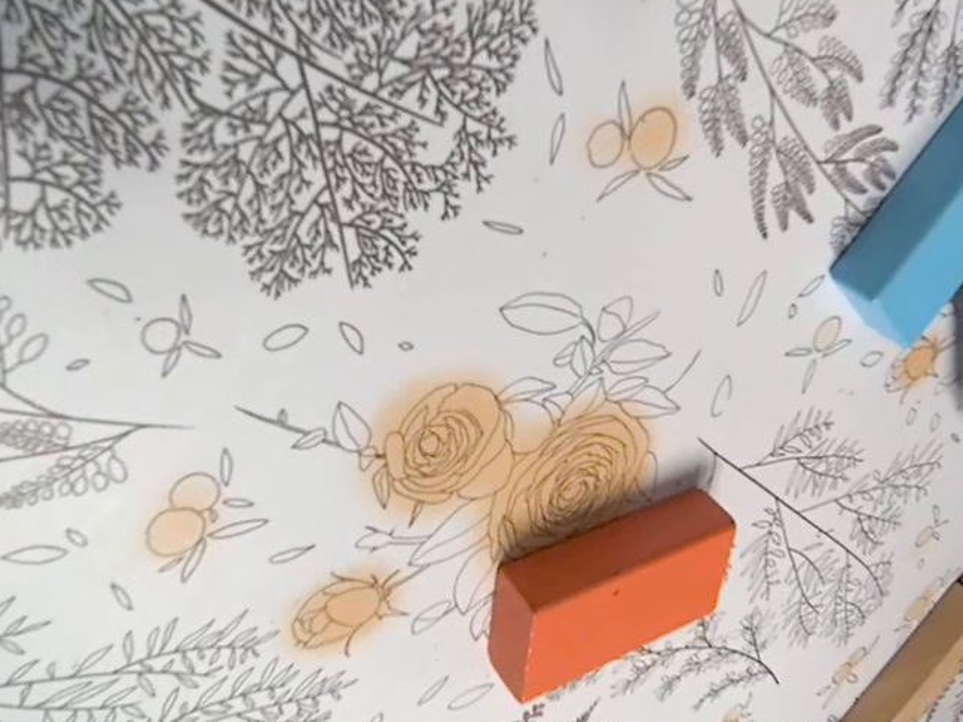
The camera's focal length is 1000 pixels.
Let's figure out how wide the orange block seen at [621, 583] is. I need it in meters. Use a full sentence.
From the image, the width of the orange block seen at [621, 583] is estimated at 0.031 m.
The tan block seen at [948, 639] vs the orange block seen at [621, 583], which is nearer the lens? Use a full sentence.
Weighing the tan block seen at [948, 639] against the orange block seen at [621, 583] for camera distance, the nearer is the orange block.
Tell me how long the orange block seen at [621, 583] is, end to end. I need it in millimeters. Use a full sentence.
The actual length of the orange block seen at [621, 583] is close to 64 mm.
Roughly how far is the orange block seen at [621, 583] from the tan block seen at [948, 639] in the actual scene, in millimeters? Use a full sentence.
In the real scene, the orange block seen at [621, 583] and the tan block seen at [948, 639] are separated by 213 mm, point to point.
